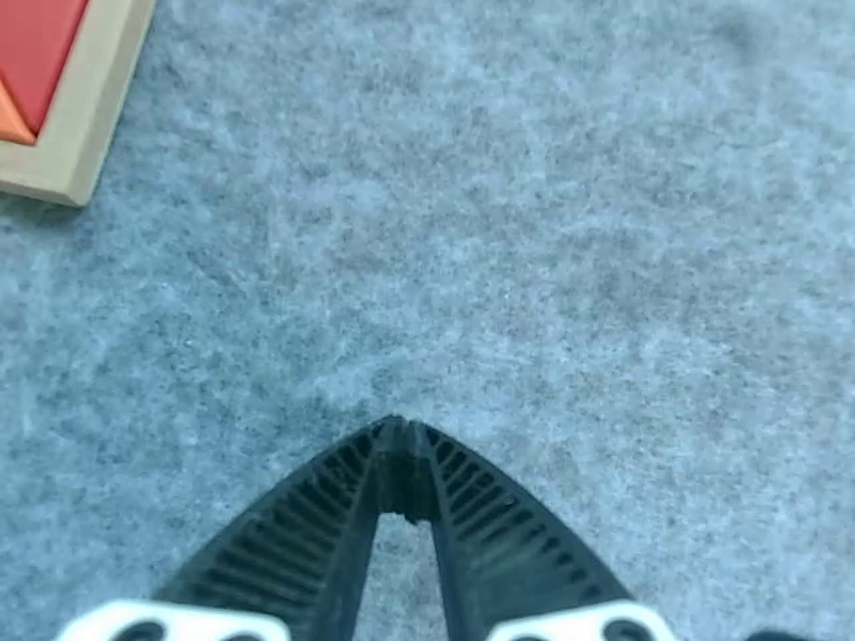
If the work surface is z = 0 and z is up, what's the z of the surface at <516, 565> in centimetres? 4.8 centimeters
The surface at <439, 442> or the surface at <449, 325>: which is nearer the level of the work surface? the surface at <449, 325>
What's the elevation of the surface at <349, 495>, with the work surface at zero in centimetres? 3.2 centimeters
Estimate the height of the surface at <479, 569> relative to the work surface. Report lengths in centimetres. 4.9 centimeters
